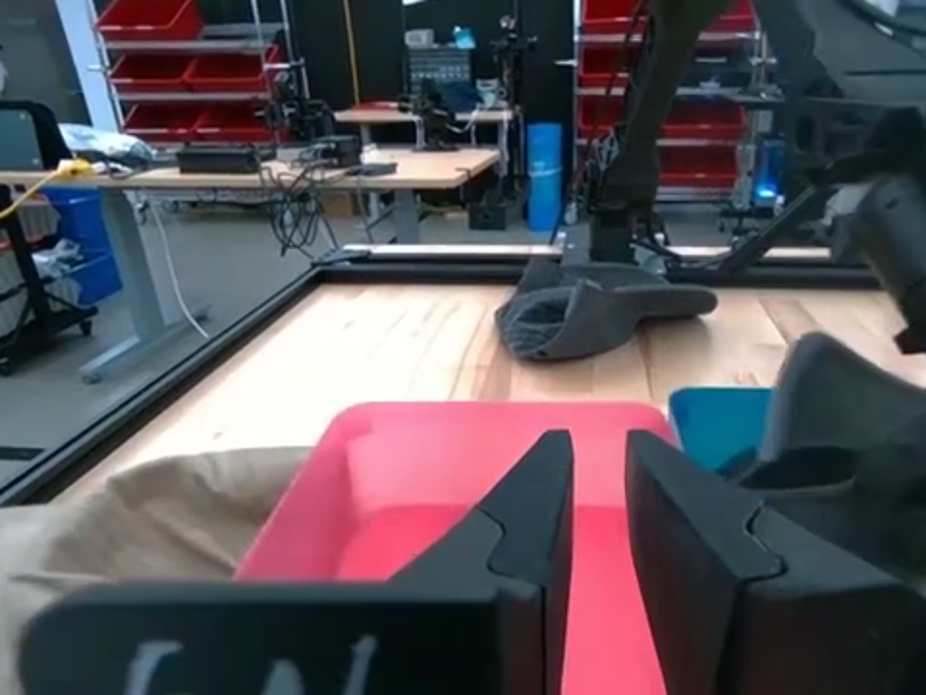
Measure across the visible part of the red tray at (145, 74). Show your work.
Physical size ≈ 57.7 cm
Edge pixels: (110, 73), (182, 73)
Apparent size = 182 - 110 = 72 px
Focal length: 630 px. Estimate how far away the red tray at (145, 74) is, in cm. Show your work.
Depth = focal length * physical size / apparent size = 630 * 57.7 / 72 = 504.9 cm
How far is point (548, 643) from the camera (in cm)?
6.6
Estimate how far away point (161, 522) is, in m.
0.302
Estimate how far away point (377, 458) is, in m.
0.373
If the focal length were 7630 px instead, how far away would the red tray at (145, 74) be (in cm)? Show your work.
Depth = focal length * physical size / apparent size = 7630 * 57.7 / 72 = 6114.6 cm
